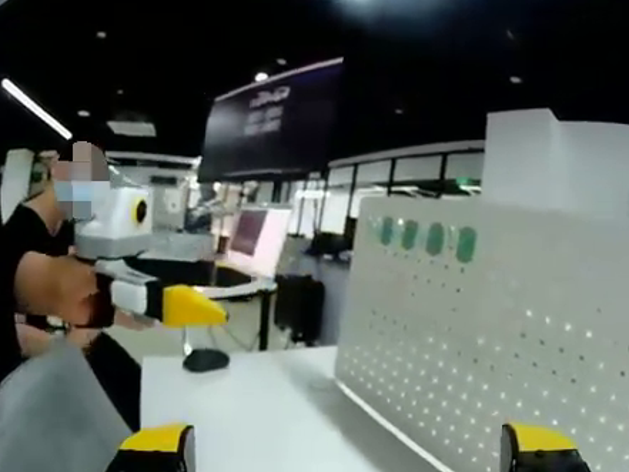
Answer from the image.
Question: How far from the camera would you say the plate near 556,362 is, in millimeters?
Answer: Roughly 213 millimeters from the viewpoint.

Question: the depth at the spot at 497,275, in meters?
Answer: Close to 0.300 meters.

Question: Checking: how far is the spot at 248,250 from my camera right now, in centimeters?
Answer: The camera is 98.1 centimeters from the spot at 248,250.

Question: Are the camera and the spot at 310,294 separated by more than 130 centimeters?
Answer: Yes.

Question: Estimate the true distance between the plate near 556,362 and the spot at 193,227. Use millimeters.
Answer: Looks like 4550 millimeters.

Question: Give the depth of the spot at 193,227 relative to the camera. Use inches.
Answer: Maybe 167.9 inches.

